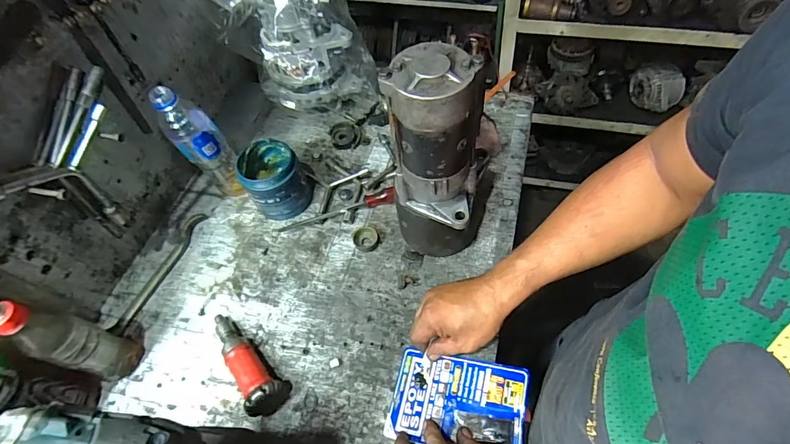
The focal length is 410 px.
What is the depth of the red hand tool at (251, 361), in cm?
54.0
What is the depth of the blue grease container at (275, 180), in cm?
67.0
